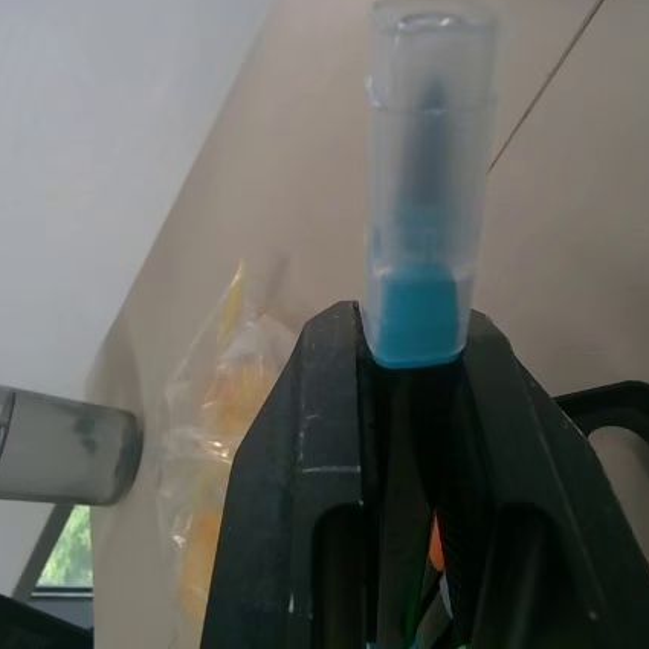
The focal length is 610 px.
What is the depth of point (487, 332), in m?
0.077
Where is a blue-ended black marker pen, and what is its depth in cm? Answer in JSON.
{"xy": [425, 206], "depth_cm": 6.2}
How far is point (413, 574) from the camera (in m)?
0.082
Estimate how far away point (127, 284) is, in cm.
69.8
